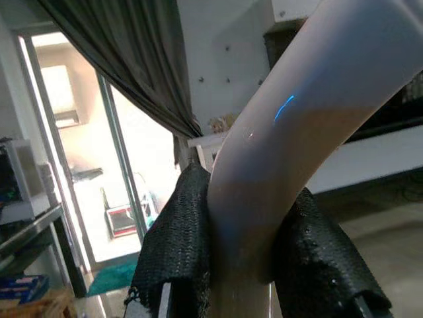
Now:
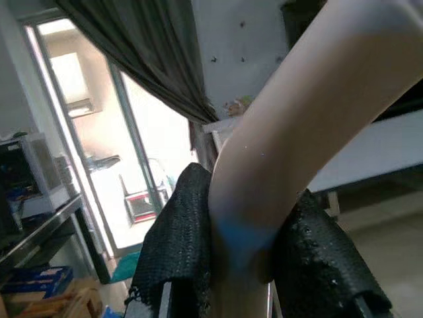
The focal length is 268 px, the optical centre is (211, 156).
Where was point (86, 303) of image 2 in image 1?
[63, 310]
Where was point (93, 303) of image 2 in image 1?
[70, 312]
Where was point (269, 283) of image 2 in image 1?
on the gripper
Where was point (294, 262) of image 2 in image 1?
on the gripper
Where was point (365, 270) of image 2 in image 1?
on the gripper
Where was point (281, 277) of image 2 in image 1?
on the gripper
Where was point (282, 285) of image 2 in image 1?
on the gripper
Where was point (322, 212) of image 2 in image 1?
on the gripper
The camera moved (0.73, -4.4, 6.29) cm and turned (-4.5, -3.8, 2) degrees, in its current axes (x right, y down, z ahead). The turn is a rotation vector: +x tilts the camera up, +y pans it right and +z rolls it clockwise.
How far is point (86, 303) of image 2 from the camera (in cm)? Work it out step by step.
In image 1: (63, 310)
Lens distortion: small
Without the rotation = (63, 310) rotated by (4.5, 3.8, -2) degrees = (95, 283)
Parallax in y = 283 - 303 = -20 px
Pixels from centre = 283 - 156 = 127 px
Depth = (focal length * move down - pixels from centre * move ahead) / parallax = (268 * (-4.4) - 127 * 6.29) / (-20) = (-1179.2 - 798.83) / (-20) = -1978.03 / (-20) = 98.9 cm
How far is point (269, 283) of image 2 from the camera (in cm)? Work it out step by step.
In image 1: it moves with the camera, so can't triangulate
Depth by eye: about 7.6 cm
